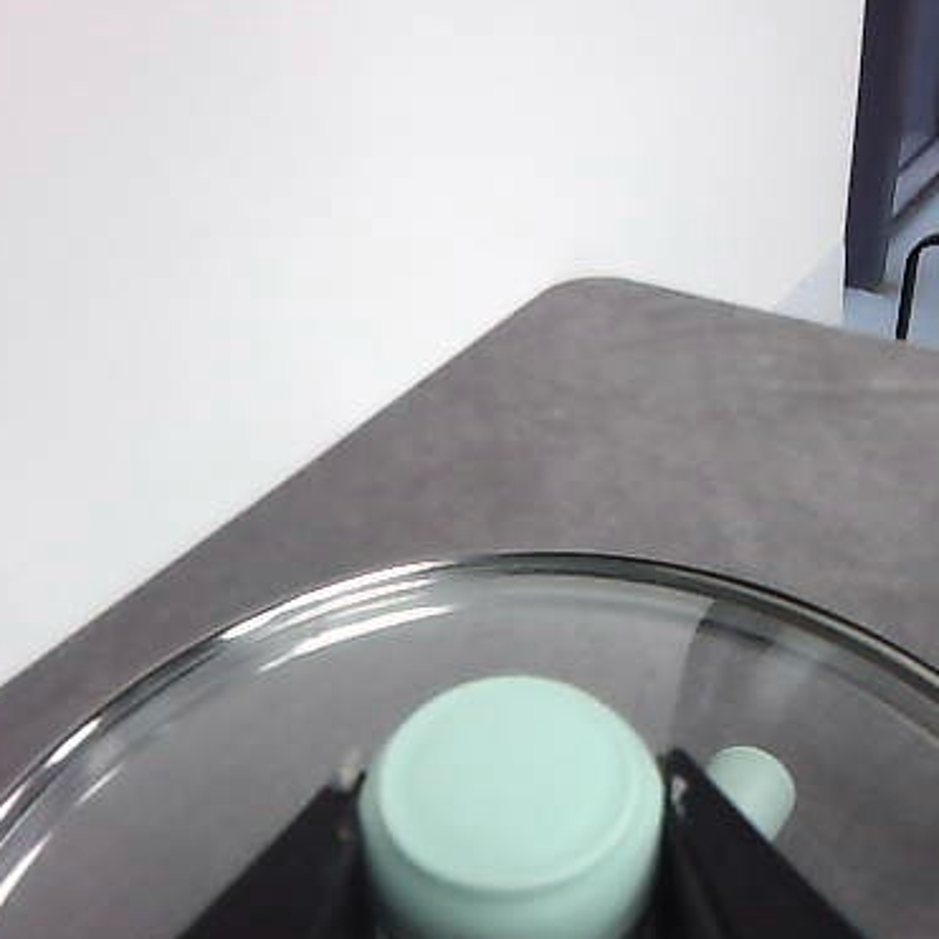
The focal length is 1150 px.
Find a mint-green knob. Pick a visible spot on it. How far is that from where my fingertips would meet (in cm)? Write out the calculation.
Where the fingertips would meet: pixel (521, 798), depth ~ 12.3 cm
Mint-green knob: pixel (512, 798), depth ~ 10.9 cm
Ahead = object depth - fingertip depth = 10.9 - 12.3 = -1.4 cm
Right of the fingertips ~ -0.1 cm
Down from the fingertips ~ -0.3 cm
Straight-line distance = sqrt(ahead**2 + right**2 + down**2) = sqrt((-1.4)**2 + (-0.1)**2 + (-0.3)**2) = 1.4 cm
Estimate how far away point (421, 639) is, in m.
0.197
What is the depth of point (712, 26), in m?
1.018
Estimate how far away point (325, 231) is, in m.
0.710
